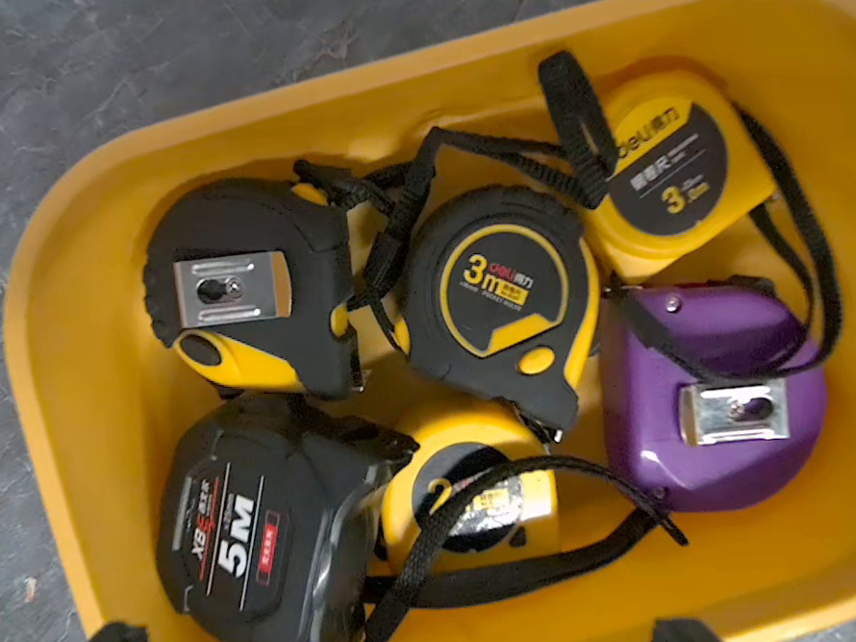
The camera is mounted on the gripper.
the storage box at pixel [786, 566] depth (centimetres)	19.7
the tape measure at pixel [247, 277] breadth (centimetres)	6.5
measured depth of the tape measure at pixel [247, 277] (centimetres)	19.6
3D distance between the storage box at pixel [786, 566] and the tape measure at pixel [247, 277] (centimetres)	18.3
